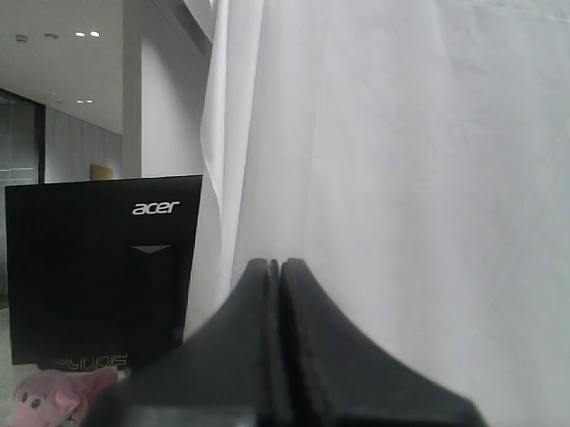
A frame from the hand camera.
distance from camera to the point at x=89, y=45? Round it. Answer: 409 cm
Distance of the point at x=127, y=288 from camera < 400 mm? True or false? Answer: False
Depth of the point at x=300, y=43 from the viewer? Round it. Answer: 76 cm
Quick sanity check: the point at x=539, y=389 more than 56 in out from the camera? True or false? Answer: False
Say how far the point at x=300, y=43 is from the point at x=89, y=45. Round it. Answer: 395 cm
